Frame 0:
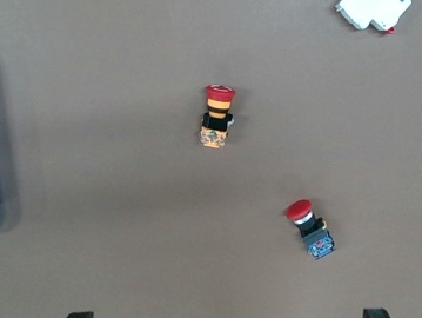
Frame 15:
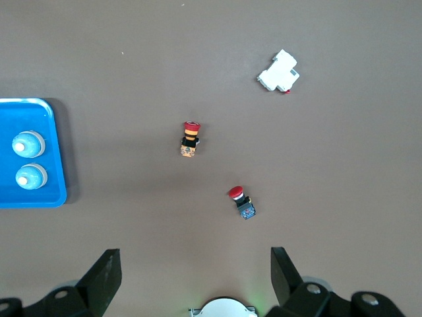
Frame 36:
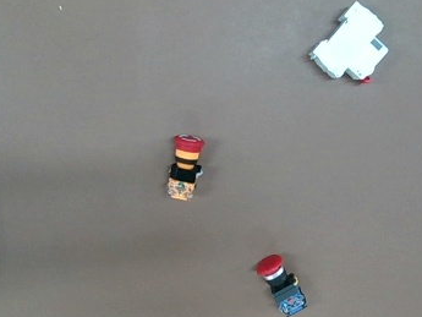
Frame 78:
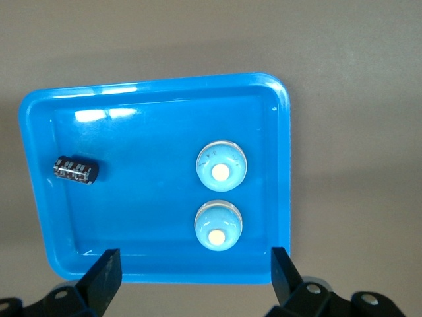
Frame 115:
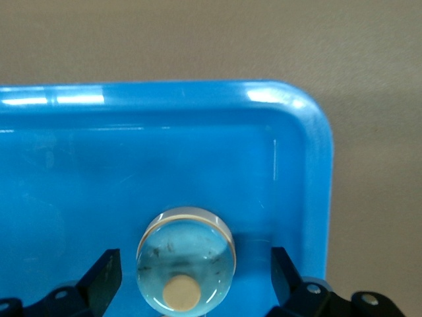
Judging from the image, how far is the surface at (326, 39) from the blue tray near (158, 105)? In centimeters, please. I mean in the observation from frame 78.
21.5 cm
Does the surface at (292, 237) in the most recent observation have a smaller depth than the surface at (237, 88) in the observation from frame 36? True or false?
True
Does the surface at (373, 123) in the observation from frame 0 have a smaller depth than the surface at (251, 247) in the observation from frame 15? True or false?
True
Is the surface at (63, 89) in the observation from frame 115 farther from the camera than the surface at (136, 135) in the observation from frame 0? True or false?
False
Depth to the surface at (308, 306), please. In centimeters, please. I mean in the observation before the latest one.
9.3 cm
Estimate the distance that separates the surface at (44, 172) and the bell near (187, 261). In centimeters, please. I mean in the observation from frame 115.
11.2 cm
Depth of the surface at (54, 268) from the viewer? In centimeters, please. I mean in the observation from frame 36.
64.2 cm
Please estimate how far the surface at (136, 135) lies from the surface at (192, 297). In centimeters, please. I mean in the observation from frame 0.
25.4 cm
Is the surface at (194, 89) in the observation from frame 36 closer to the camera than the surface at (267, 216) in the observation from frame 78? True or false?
False
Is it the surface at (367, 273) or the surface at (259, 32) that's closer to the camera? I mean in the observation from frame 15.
The surface at (259, 32)
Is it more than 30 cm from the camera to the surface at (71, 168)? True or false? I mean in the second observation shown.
True
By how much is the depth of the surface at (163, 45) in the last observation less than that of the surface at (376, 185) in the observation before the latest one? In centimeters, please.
16.7 cm
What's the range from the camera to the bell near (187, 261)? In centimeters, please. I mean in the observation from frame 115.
13.6 cm
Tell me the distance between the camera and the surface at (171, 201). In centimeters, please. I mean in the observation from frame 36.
62.1 cm
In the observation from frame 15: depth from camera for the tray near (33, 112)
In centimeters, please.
59.6 cm
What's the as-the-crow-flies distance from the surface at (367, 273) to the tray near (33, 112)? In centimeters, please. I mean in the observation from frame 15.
95.3 cm
